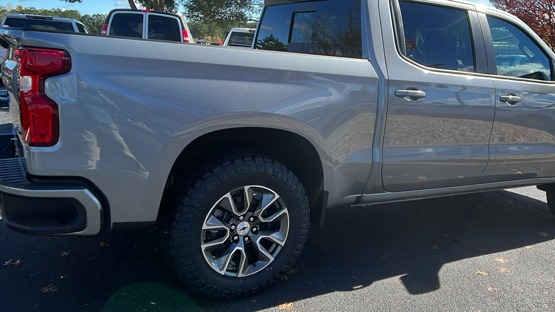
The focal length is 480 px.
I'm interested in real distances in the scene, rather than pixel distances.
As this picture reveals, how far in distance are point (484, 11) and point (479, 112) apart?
0.92m

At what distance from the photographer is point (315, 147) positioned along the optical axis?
121 inches

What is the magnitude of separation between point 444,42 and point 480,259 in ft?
5.85

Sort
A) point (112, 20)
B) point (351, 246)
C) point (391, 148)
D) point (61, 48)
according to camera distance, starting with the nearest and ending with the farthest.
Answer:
1. point (61, 48)
2. point (391, 148)
3. point (351, 246)
4. point (112, 20)

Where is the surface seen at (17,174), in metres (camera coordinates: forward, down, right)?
(2.63, 0.10, -1.39)

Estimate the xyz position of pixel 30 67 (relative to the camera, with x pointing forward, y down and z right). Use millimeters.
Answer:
(2393, -433, -1200)

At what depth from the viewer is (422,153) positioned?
3.48 metres

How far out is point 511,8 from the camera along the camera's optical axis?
61.6 ft

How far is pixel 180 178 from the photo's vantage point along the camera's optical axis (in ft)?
9.57

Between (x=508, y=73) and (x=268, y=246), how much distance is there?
8.19 ft

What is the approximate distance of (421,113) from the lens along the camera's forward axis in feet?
11.1

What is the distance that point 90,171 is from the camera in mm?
2512

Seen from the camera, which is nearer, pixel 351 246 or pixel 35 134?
pixel 35 134

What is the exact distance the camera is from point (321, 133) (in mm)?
3042

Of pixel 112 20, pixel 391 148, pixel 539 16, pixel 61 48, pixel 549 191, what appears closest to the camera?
pixel 61 48

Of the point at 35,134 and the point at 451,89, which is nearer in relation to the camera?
the point at 35,134

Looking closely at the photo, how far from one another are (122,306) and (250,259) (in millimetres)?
818

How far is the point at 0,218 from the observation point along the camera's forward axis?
4310 mm

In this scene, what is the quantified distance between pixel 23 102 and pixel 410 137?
2.42 m

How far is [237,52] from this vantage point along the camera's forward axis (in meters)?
2.78

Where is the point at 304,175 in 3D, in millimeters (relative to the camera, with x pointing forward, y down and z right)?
(3405, 142, 194)

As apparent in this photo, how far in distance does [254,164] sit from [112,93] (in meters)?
0.91
